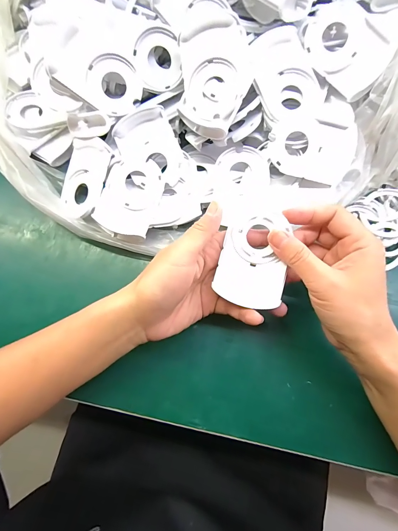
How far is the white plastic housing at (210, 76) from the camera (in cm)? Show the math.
Edge pixels: (217, 13), (212, 140)
Real size ~ 12.1 cm
Apparent size = sqrt((217 - 212)**2 + (140 - 13)**2) = 127 px
Focal length ~ 280 px
Distance from the camera = focal length * real size / apparent size = 280 * 12.1 / 127 = 26.7 cm
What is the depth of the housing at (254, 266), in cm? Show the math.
Edge pixels: (262, 209), (243, 307)
Real size ~ 8.5 cm
Apparent size = sqrt((262 - 243)**2 + (307 - 209)**2) = 100 px
Distance from the camera = focal length * real size / apparent size = 280 * 8.5 / 100 = 23.8 cm
